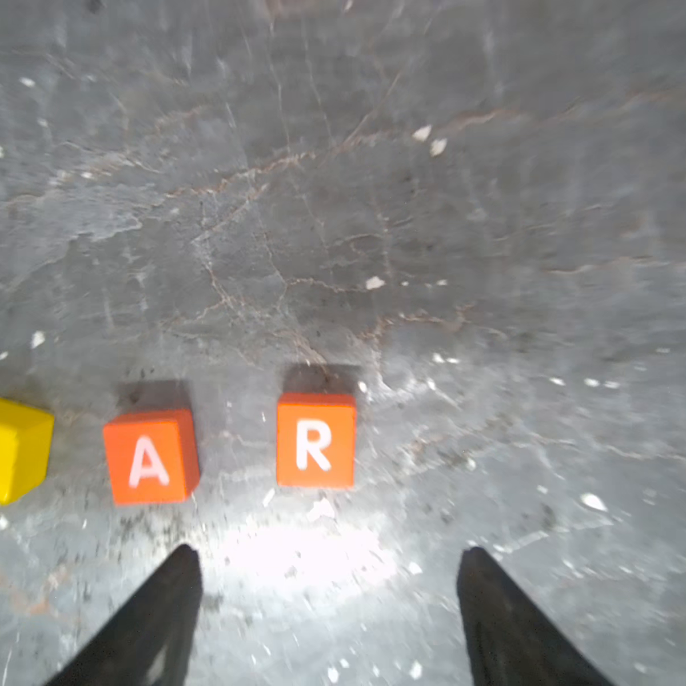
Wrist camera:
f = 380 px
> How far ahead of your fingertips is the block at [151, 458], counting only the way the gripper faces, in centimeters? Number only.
5
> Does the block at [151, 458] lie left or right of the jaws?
left
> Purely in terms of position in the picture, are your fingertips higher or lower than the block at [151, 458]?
lower
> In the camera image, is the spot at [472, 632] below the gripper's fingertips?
yes
